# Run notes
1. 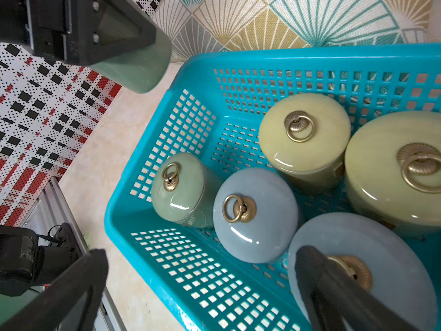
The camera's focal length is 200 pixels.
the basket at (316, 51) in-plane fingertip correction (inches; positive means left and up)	(-5, 3)
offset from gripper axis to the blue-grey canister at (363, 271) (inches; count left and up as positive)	(-4, -1)
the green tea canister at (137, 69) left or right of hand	left
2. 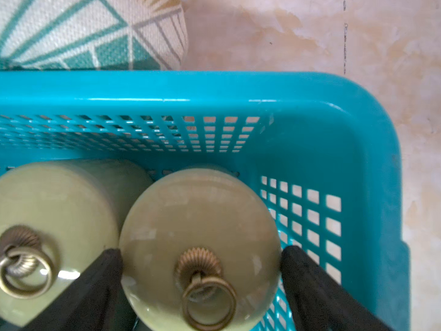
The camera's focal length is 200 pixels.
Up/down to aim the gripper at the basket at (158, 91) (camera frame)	up
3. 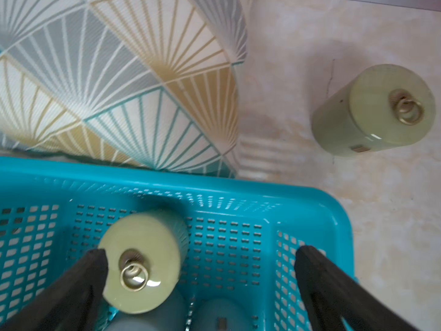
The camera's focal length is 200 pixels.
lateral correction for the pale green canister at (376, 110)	right
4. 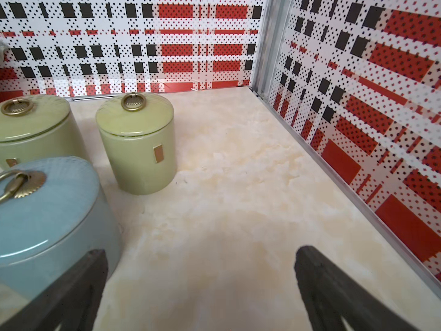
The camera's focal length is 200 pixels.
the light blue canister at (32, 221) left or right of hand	left
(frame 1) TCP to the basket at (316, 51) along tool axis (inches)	6
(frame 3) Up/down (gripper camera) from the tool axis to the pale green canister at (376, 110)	up
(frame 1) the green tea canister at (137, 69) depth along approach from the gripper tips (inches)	6
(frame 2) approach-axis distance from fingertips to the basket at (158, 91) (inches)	1
